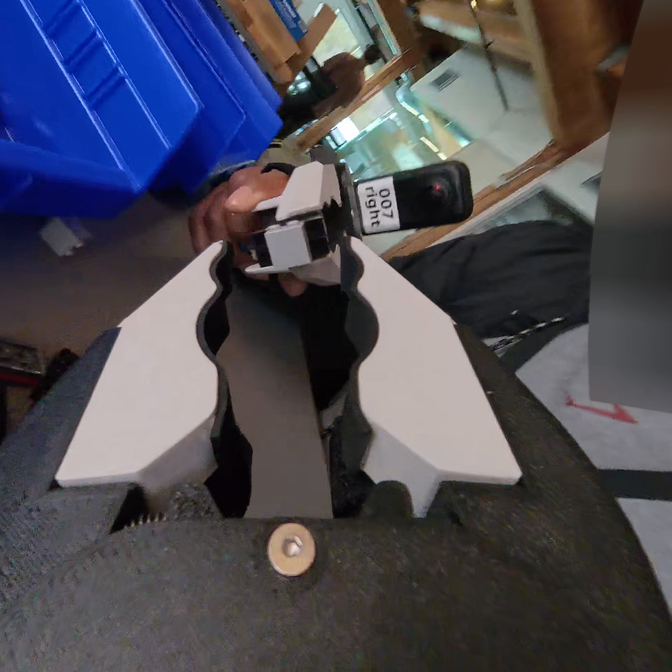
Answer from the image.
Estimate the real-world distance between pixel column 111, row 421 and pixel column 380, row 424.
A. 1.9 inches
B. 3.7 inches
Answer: A. 1.9 inches
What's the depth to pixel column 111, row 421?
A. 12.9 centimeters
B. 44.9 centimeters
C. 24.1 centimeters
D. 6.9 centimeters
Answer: D. 6.9 centimeters
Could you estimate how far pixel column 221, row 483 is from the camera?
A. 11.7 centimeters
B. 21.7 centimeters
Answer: B. 21.7 centimeters
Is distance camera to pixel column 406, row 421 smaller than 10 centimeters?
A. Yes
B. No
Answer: A. Yes
